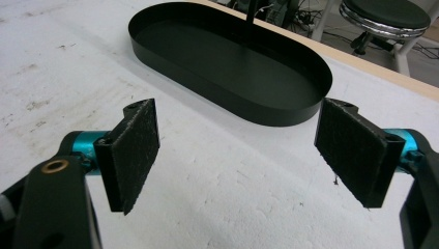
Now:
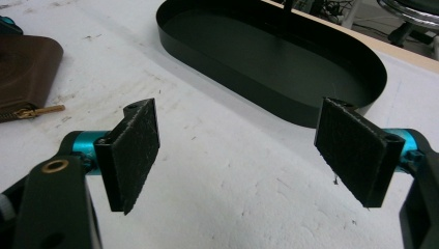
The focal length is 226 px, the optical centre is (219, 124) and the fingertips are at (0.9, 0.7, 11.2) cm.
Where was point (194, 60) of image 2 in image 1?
[165, 68]
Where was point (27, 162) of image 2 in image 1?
[2, 165]
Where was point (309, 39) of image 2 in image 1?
[270, 48]
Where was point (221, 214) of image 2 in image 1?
[186, 202]
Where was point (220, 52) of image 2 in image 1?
[189, 60]
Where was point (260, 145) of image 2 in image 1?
[223, 142]
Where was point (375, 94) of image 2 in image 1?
[322, 96]
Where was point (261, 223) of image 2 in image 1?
[221, 209]
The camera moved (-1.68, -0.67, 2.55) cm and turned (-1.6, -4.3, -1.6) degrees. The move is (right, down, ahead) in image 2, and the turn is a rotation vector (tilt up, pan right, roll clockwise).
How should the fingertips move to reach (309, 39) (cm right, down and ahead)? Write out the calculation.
In image 1: (270, 48)
Lens distortion: small
Without the rotation = (270, 48) rotated by (1.6, 4.3, 1.6) degrees = (291, 41)
Disparity in x = 291 - 309 = -18 px
Pixels from centre = 291 - 219 = 72 px
Depth = (focal length * move right - pixels from centre * move ahead) / disparity = (226 * (-1.68) - 72 * 2.55) / (-18) = (-379.68 - 183.6) / (-18) = -563.28 / (-18) = 31.3 cm
Right of the camera = (x - centre x) * depth / focal length = (309 - 219) * 31.3 / 226 = 12.5 cm
Down from the camera = (y - centre y) * depth / focal length = (39 - 124) * 31.3 / 226 = -11.8 cm
Offset = (right, down, depth) - fingertips = (12.5, -11.8, 31.3) - (0.9, 0.7, 11.2) = (11.6, -12.5, 20.1) cm
Between the fingers? no
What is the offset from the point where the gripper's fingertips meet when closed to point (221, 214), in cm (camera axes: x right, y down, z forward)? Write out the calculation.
In image 1: (186, 202)
Lens distortion: small
Without the rotation = (186, 202) rotated by (1.6, 4.3, 1.6) degrees = (201, 194)
Disparity in x = 201 - 221 = -20 px
Pixels from centre = 201 - 219 = -18 px
Depth = (focal length * move right - pixels from centre * move ahead) / disparity = (226 * (-1.68) - (-18) * 2.55) / (-20) = (-379.68 - (-45.9)) / (-20) = -333.78 / (-20) = 16.7 cm
Right of the camera = (x - centre x) * depth / focal length = (221 - 219) * 16.7 / 226 = 0.1 cm
Down from the camera = (y - centre y) * depth / focal length = (214 - 124) * 16.7 / 226 = 6.7 cm
Offset = (right, down, depth) - fingertips = (0.1, 6.7, 16.7) - (0.9, 0.7, 11.2) = (-0.8, 6.0, 5.5) cm
Between the fingers? no
